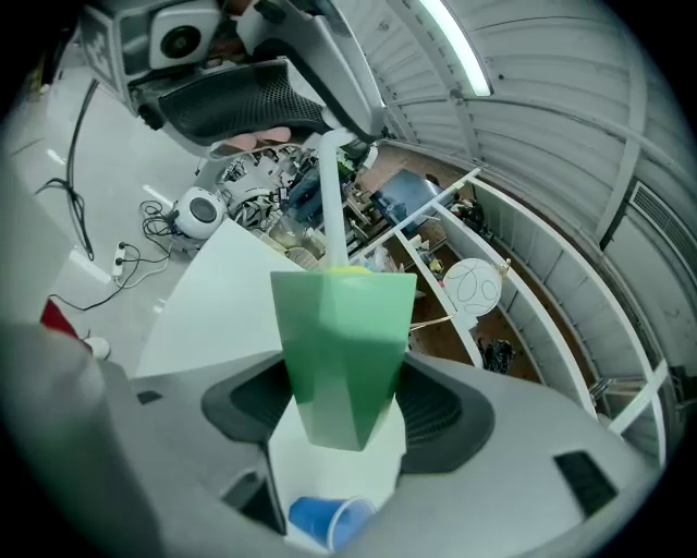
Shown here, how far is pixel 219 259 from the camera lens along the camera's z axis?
0.763 feet

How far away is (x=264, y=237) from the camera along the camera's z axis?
135.5 cm

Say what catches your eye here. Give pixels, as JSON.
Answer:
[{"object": "blue cup", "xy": [326, 521]}]

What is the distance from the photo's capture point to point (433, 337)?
1.428 m

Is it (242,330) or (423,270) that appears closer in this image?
(242,330)

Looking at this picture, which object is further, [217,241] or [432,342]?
[432,342]

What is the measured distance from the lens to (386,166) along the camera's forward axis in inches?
142.74

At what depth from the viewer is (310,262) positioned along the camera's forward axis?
1262 millimetres

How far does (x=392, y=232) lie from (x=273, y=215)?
47.45 inches

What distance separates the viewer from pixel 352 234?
9.516 feet

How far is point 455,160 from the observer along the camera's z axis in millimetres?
2082

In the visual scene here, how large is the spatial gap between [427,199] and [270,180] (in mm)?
2542

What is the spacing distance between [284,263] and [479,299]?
1.382ft

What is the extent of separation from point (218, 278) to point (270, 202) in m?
1.347

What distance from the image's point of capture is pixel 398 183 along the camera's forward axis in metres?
2.210

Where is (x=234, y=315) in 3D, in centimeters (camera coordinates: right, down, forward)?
(-16.8, 6.3, 21.5)

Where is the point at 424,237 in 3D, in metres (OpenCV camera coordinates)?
(1.015, -0.479, 2.015)

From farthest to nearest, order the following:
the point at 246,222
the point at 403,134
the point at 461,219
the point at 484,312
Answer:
1. the point at 403,134
2. the point at 246,222
3. the point at 461,219
4. the point at 484,312
